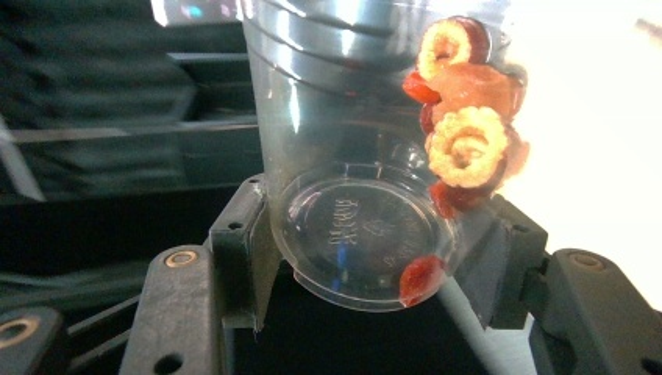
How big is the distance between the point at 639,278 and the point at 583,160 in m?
0.094

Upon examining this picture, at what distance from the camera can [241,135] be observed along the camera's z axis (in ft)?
4.597

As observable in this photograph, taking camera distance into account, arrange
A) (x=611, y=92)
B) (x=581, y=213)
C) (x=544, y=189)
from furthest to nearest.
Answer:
(x=544, y=189)
(x=581, y=213)
(x=611, y=92)

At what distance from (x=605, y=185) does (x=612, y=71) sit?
0.083 m

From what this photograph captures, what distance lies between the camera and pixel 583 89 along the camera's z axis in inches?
10.30

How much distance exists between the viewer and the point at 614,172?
0.247 metres

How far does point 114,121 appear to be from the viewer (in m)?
2.051

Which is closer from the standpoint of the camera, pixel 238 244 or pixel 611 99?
pixel 238 244

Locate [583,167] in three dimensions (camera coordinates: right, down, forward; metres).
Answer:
(0.203, -0.016, 0.271)

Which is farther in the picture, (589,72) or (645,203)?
(589,72)

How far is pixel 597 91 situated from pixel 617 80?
1.6 cm

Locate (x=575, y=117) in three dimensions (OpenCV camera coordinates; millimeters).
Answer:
(197, -56, 271)

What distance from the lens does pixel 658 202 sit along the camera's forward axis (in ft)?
0.730

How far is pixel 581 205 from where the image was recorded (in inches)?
10.88

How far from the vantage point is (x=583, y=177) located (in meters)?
0.272

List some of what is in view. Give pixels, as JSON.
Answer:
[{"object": "clear ribbed plastic cup", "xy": [359, 157]}]

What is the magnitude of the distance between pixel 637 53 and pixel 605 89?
0.029 metres

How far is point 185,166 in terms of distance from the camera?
148.9 centimetres
